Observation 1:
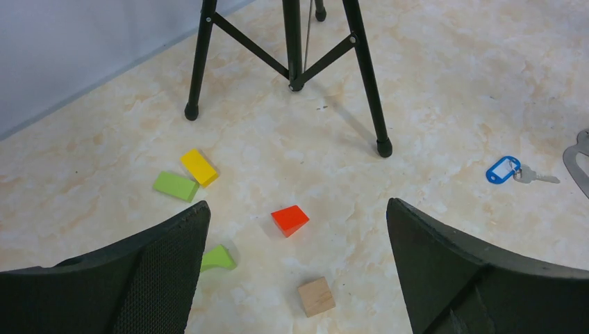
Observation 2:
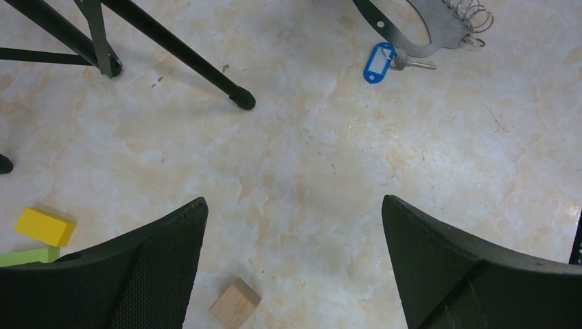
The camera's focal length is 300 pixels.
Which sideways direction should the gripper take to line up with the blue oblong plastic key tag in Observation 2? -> right
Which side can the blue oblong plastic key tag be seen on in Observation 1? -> right
